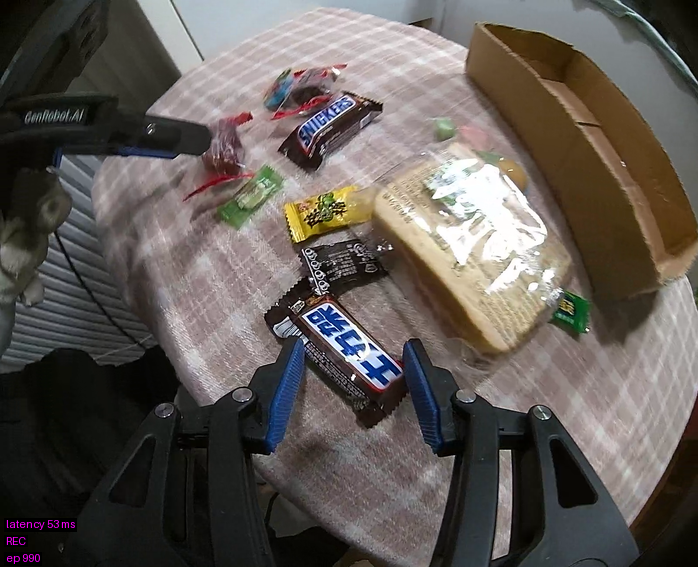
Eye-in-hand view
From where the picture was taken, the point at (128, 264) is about 0.18 metres away.
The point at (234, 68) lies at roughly 0.24 metres from the camera.
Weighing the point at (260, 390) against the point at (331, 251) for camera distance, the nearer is the point at (260, 390).
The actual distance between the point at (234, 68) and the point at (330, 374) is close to 0.36 metres.
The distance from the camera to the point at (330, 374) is 0.13 metres.
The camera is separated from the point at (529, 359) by 0.13 metres.
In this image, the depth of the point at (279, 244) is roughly 0.17 metres.
